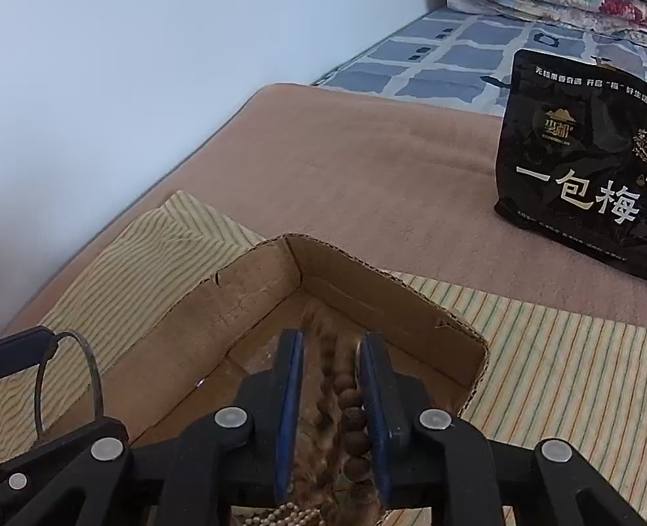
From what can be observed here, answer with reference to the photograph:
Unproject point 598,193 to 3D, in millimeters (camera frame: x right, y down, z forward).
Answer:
(217, -51, 263)

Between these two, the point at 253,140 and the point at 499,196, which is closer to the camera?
the point at 499,196

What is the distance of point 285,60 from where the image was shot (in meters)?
0.605

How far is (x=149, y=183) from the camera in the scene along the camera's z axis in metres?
0.490

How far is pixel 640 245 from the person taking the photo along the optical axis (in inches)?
9.81

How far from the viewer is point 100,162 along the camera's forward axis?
1.383 feet

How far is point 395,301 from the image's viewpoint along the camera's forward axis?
0.241m

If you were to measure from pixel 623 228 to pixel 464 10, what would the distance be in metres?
0.872

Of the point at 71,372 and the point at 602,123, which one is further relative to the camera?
the point at 71,372

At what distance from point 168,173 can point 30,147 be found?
19.9cm

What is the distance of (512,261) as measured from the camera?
30.5cm

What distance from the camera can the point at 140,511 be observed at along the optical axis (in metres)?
0.065

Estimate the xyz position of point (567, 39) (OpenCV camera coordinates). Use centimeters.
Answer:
(53.9, -47.7, 66.7)

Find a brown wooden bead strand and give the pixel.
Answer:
(350, 415)

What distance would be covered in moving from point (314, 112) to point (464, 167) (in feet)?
0.740

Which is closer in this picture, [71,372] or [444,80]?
[71,372]

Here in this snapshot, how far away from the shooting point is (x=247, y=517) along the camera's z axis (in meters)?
0.205

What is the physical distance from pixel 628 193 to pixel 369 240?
0.739ft
